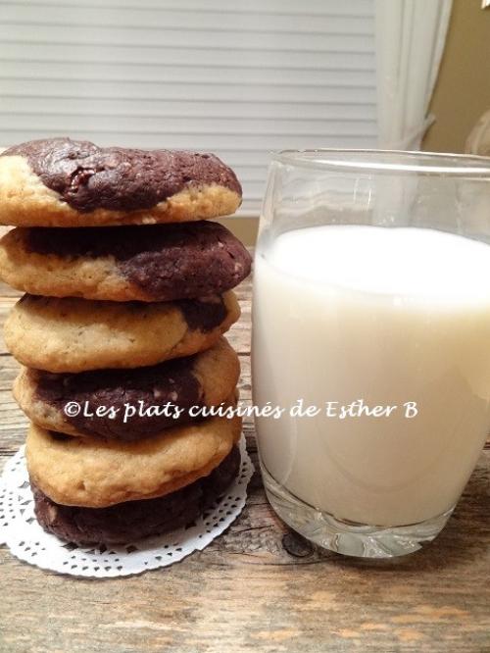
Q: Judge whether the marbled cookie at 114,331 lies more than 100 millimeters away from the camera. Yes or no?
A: yes
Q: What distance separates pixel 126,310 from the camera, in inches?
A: roughly 9.9 inches
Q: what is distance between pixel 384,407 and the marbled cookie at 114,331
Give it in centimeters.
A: roughly 7.8 centimeters
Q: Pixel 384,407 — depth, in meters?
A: roughly 0.247 meters
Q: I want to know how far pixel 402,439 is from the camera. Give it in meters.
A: roughly 0.252 meters
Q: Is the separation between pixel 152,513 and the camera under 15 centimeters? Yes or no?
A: no
